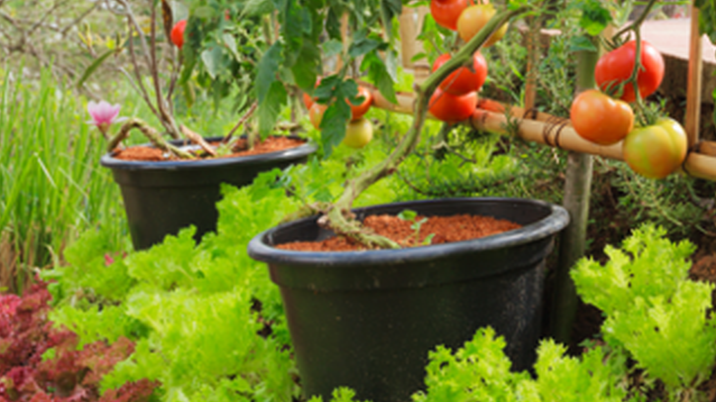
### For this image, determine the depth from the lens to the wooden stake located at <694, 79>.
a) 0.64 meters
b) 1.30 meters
b) 1.30 meters

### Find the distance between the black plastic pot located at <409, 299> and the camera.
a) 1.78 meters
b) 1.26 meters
b) 1.26 meters

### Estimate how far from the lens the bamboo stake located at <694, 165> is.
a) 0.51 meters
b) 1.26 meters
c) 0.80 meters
b) 1.26 meters

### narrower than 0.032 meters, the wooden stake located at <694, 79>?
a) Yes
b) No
a) Yes

